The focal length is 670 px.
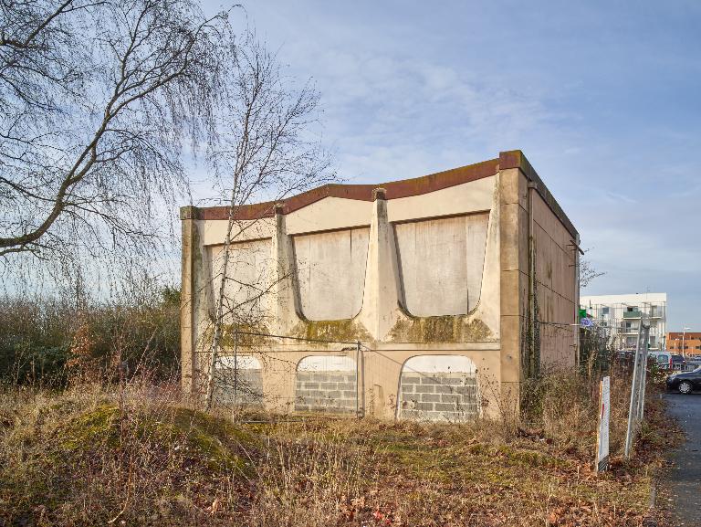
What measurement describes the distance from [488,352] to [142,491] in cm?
917

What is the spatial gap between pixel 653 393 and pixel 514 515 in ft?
62.9

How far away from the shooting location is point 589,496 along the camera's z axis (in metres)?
7.93

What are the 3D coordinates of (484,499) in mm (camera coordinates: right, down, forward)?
(1511, 2661, 7543)

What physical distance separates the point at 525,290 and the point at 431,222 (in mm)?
2622

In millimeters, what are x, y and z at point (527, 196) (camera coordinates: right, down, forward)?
(3850, -1453, 14555)

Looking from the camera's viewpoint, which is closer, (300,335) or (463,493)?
(463,493)

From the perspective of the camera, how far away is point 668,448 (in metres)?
12.2

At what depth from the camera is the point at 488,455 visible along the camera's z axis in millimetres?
10414

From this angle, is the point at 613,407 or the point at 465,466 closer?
the point at 465,466

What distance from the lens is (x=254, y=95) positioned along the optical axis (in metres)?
14.1

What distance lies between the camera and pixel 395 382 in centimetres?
1500

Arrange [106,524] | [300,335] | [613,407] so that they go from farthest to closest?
[300,335], [613,407], [106,524]

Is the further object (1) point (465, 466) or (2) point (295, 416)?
(2) point (295, 416)

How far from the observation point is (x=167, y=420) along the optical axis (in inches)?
313

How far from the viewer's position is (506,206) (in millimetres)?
13945

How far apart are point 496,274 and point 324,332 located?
4539 millimetres

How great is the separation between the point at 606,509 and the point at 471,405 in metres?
6.77

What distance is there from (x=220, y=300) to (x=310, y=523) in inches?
368

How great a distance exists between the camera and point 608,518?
684 centimetres

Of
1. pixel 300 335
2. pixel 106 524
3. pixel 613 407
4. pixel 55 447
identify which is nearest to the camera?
pixel 106 524

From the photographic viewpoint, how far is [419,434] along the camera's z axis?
42.5 feet

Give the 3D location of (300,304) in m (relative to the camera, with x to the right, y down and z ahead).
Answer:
(-1.26, 1.04, 16.97)
